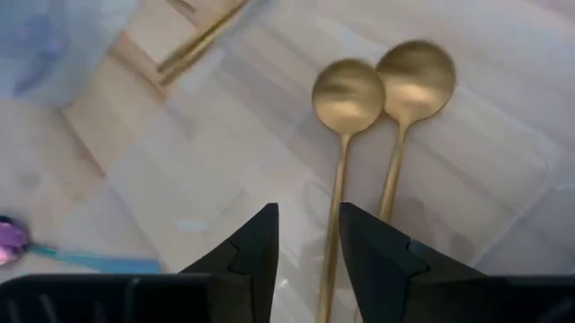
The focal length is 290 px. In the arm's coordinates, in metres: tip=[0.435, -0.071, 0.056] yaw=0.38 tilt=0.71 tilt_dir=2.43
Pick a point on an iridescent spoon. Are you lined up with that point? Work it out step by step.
Iridescent spoon: at (16, 245)
Spot straight below the gripper: (343, 221)
Error right in the image ≈ -0.262 m
Error up in the image ≈ -0.016 m
Image right, in the arm's axes = (cos(yaw), sin(yaw)) = (cos(0.38), sin(0.38)) = (0.929, 0.371)
Image up, in the arm's axes = (-sin(yaw), cos(yaw)) = (-0.371, 0.929)
Move = error right × image right + error up × image up = -0.262 × (0.929, 0.371) + (-0.016) × (-0.371, 0.929) = (-0.237, -0.112) m
New position = tip + move = (0.435, -0.071) + (-0.237, -0.112) = (0.198, -0.183) m
Distance to move = √((-0.237)² + (-0.112)²) = 0.262 m
Lined up (within 0.02 m)? 0.262 ≥ 0.02, so no
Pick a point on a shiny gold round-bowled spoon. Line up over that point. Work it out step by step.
Shiny gold round-bowled spoon: at (416, 67)
Spot straight below the gripper: (343, 221)
Error right in the image ≈ 0.043 m
Error up in the image ≈ 0.071 m
Image right, in the arm's axes = (cos(yaw), sin(yaw)) = (cos(0.38), sin(0.38)) = (0.929, 0.371)
Image up, in the arm's axes = (-sin(yaw), cos(yaw)) = (-0.371, 0.929)
Move = error right × image right + error up × image up = 0.043 × (0.929, 0.371) + 0.071 × (-0.371, 0.929) = (0.014, 0.082) m
New position = tip + move = (0.435, -0.071) + (0.014, 0.082) = (0.449, 0.011) m
Distance to move = √(0.014² + 0.082²) = 0.083 m
Lined up before moving (within 0.02 m)? 0.083 ≥ 0.02, so no
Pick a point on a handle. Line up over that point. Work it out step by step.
Handle: at (324, 291)
Spot straight below the gripper: (343, 221)
Error right in the image ≈ -0.012 m
Error up in the image ≈ -0.037 m
Image right, in the arm's axes = (cos(yaw), sin(yaw)) = (cos(0.38), sin(0.38)) = (0.929, 0.371)
Image up, in the arm's axes = (-sin(yaw), cos(yaw)) = (-0.371, 0.929)
Move = error right × image right + error up × image up = -0.012 × (0.929, 0.371) + (-0.037) × (-0.371, 0.929) = (0.003, -0.039) m
New position = tip + move = (0.435, -0.071) + (0.003, -0.039) = (0.438, -0.110) m
Distance to move = √(0.003² + (-0.039)²) = 0.039 m
Lined up before moving (within 0.02 m)? 0.039 ≥ 0.02, so no
